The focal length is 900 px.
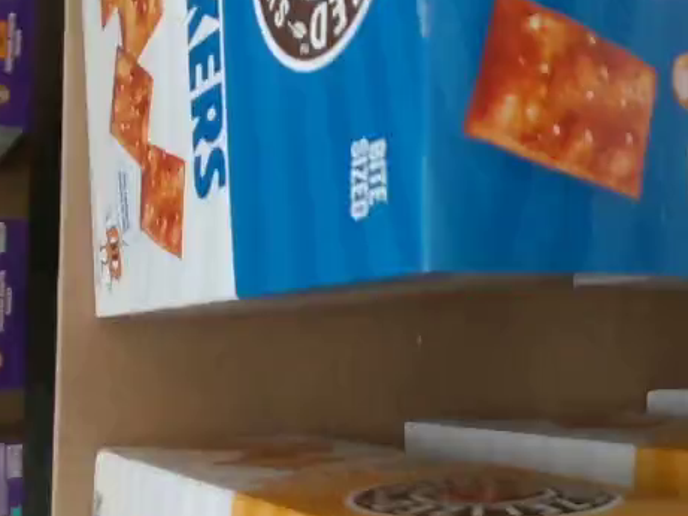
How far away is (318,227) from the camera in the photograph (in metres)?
0.168

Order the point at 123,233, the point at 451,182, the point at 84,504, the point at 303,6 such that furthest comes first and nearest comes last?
the point at 84,504, the point at 123,233, the point at 303,6, the point at 451,182

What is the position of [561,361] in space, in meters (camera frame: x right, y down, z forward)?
(0.102, 0.049, 0.419)

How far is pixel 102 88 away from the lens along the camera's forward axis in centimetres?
30.5

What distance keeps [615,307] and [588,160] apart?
0.313 metres

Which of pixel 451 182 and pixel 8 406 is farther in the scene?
pixel 8 406

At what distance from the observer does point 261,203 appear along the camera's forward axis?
19.2 centimetres

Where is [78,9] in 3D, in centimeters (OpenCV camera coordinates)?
(-9.5, -8.9, 33.2)

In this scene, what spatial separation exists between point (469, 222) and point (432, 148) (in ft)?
0.042

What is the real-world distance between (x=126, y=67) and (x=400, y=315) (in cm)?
16.0

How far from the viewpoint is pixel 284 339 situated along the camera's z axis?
35.4 centimetres

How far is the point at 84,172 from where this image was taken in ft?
1.071

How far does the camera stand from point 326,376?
361mm

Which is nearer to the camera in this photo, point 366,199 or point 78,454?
point 366,199

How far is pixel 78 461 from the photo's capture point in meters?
0.314

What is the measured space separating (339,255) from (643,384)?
32.5cm

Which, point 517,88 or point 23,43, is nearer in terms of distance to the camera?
point 517,88

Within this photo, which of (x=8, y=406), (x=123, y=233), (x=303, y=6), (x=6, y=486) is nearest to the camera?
(x=303, y=6)

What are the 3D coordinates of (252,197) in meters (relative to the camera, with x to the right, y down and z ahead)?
(-0.020, -0.013, 0.196)

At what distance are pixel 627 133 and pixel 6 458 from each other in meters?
0.679

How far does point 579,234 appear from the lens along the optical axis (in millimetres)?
142

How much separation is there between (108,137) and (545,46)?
0.189 metres

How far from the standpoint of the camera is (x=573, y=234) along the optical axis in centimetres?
14.2
